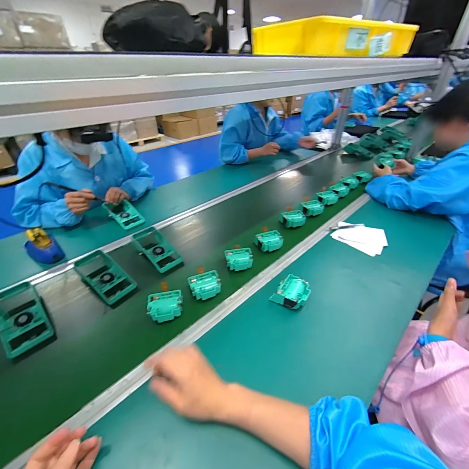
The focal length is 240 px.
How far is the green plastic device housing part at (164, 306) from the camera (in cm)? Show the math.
Endpoints: (146, 307), (182, 307)
Physical size ~ 8.4 cm
Size in the image = 182 - 146 = 36 px
Depth = focal length * physical size / size in the image = 240 * 8.4 / 36 = 56.0 cm
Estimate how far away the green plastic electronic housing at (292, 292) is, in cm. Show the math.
Endpoints: (278, 285), (307, 299)
Physical size ~ 8.0 cm
Size in the image = sqrt((307 - 278)**2 + (299 - 285)**2) = 32 px
Depth = focal length * physical size / size in the image = 240 * 8.0 / 32 = 60.0 cm
